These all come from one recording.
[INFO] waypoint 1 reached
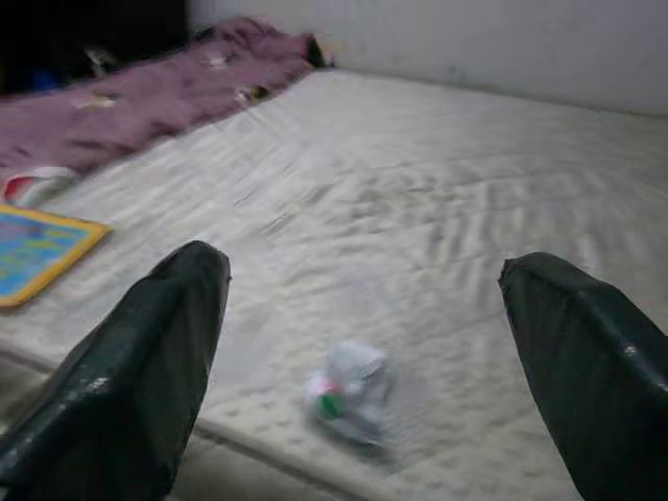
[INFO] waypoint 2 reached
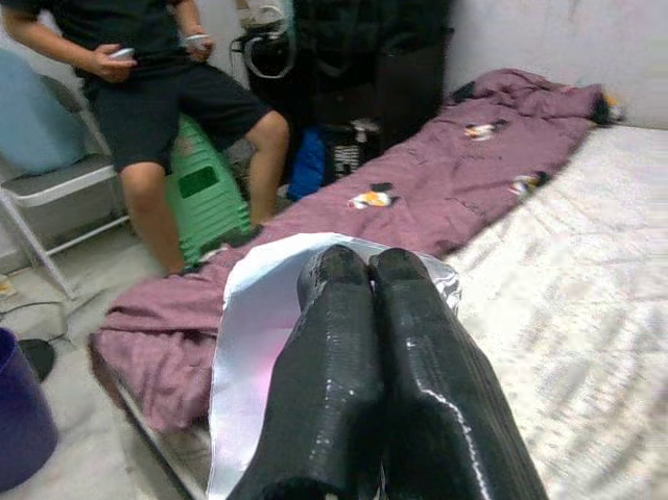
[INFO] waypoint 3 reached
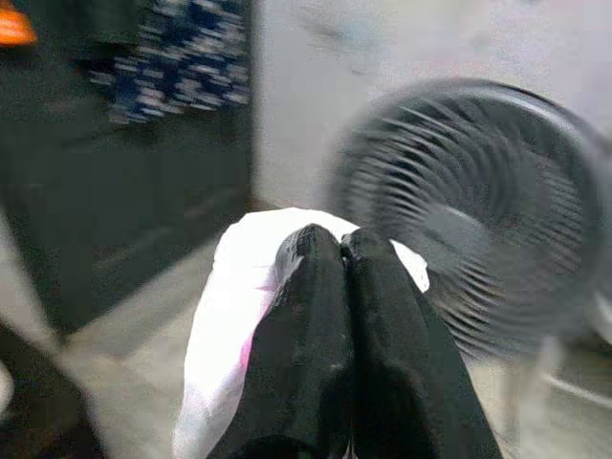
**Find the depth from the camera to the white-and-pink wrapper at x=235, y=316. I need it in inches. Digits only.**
4.0

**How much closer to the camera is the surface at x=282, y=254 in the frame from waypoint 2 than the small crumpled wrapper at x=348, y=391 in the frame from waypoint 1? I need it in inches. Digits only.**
9.5

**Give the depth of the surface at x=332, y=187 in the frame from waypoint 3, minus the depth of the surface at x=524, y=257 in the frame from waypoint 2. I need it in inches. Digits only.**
-13.8

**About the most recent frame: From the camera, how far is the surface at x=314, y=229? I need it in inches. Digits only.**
3.7

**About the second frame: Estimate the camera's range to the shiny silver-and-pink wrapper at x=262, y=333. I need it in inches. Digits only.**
4.2

